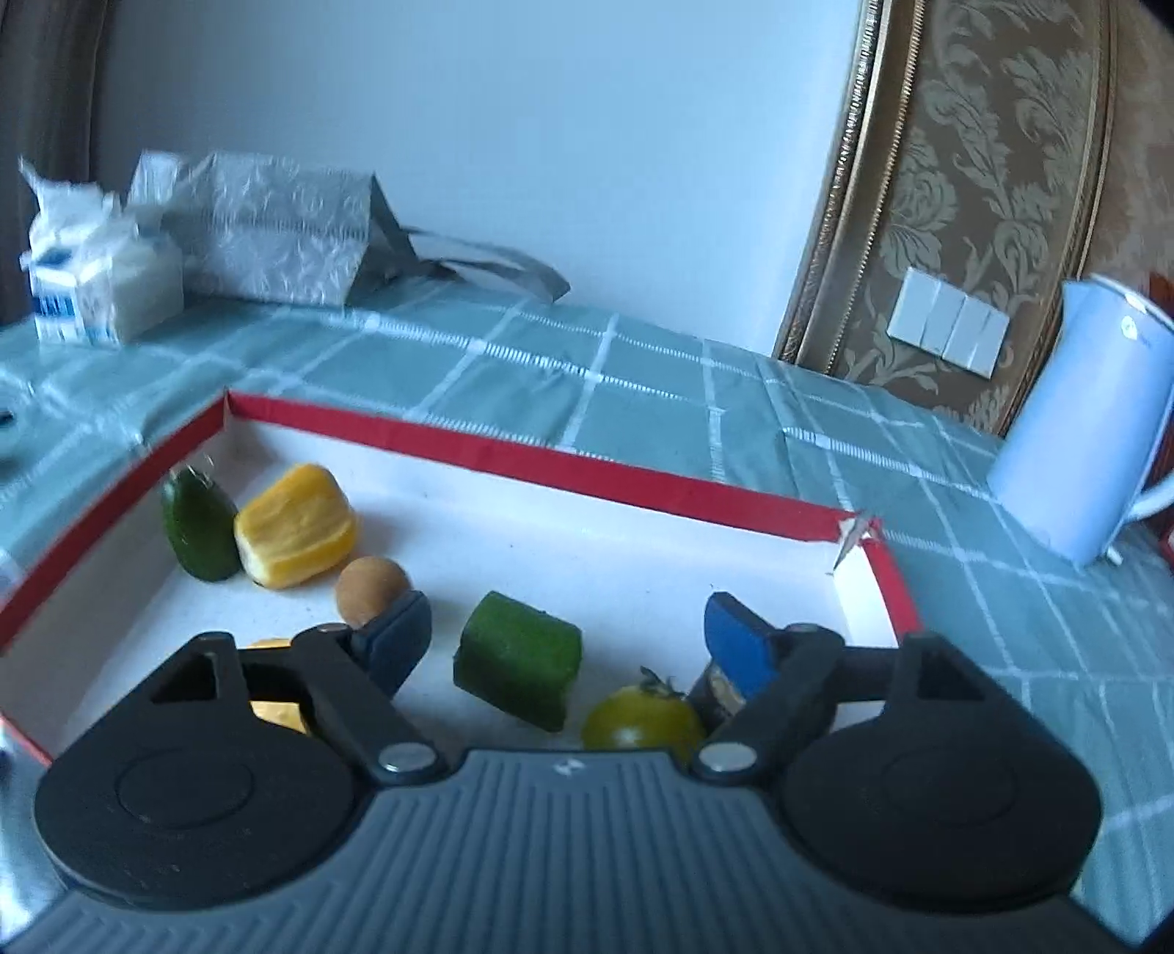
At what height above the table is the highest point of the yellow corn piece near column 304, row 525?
About 34 mm
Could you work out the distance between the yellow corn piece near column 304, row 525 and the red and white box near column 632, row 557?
About 135 mm
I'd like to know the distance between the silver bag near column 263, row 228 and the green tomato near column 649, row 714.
About 479 mm
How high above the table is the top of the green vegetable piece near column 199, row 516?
About 41 mm
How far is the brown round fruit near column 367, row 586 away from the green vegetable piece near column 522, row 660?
About 57 mm
